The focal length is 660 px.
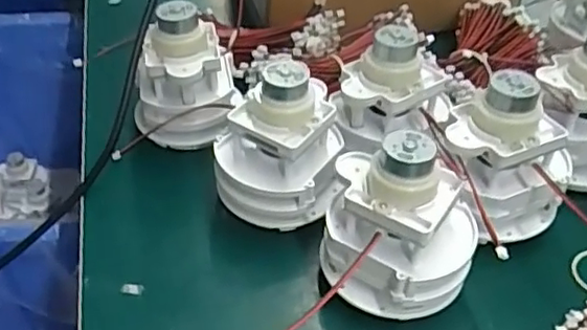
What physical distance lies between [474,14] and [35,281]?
458mm

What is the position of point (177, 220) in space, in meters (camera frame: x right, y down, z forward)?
(-0.068, 0.032, 0.379)

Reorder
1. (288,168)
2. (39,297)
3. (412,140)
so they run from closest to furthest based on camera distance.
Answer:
1. (412,140)
2. (288,168)
3. (39,297)

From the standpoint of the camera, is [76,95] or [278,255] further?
[76,95]

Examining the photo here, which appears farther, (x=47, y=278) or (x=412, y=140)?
(x=47, y=278)

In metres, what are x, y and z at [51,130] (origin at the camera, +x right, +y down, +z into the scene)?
(-0.366, -0.052, 0.970)

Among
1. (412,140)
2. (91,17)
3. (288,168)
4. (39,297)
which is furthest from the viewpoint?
(39,297)

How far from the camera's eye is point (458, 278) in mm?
310

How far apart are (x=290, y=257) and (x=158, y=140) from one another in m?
0.117

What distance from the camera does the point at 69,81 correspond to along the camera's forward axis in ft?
2.972

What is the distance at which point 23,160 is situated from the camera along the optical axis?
970 mm

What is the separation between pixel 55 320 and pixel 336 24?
16.84 inches

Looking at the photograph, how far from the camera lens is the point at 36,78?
0.902 metres

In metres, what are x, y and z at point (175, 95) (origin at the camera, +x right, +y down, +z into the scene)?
(-0.073, -0.042, 0.399)

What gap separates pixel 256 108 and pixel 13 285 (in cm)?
40.3

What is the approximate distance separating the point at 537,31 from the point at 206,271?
0.292 m

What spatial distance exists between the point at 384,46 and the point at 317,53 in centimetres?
8.9

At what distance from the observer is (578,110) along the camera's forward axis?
368 mm

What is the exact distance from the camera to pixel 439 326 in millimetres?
331

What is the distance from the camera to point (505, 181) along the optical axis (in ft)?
1.146

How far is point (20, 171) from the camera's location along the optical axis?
3.168ft

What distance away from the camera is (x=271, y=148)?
338 millimetres

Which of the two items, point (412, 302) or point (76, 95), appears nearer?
point (412, 302)
